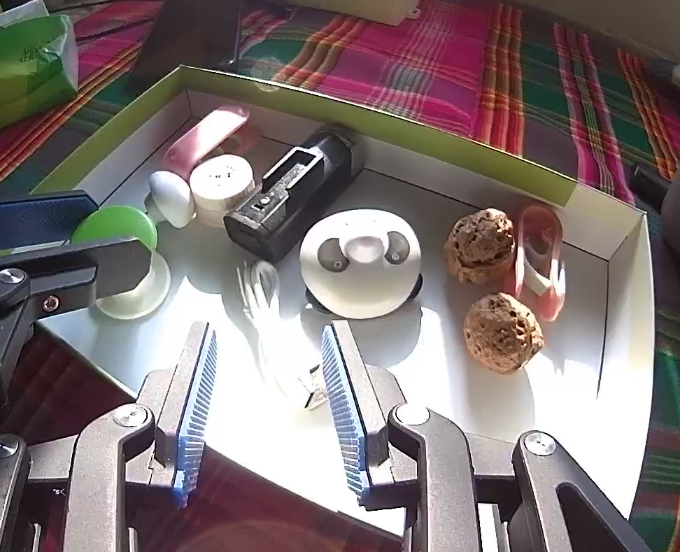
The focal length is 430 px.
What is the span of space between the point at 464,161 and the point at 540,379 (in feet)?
0.311

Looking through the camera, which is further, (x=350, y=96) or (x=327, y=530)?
(x=350, y=96)

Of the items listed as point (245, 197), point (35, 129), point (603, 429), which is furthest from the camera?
point (35, 129)

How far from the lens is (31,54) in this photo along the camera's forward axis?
20.3 cm

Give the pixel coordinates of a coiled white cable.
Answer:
(269, 316)

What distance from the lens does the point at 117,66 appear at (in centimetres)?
26.0

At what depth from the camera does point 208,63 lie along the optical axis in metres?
0.242

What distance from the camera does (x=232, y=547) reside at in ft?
0.373

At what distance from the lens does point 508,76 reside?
274 mm

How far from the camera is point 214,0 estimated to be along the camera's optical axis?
0.309 meters

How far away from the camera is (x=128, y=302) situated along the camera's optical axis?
0.509 feet

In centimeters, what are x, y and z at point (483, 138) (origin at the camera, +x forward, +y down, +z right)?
(22.6, -7.5, 8.3)

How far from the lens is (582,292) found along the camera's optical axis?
0.171m

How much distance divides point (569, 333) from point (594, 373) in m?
0.020

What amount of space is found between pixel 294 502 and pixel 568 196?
156 mm

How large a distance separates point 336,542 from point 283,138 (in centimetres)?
17.9

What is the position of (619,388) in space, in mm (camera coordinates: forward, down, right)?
(131, 44, 104)

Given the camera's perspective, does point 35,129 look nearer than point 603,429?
No
